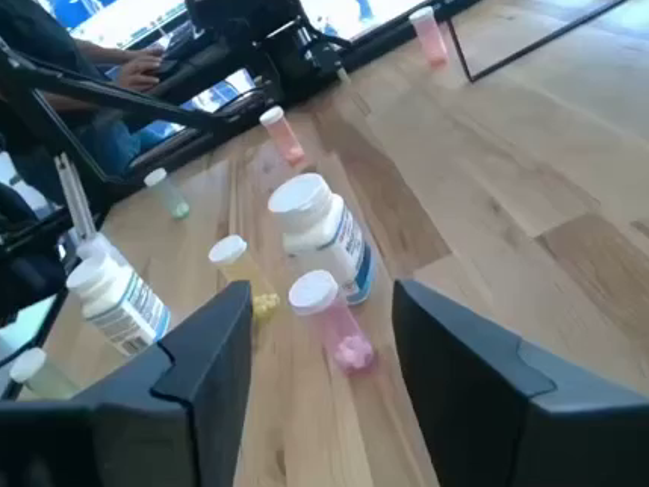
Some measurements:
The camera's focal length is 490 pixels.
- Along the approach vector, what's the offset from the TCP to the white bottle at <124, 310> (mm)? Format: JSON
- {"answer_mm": 226}
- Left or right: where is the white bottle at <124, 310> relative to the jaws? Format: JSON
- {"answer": "left"}
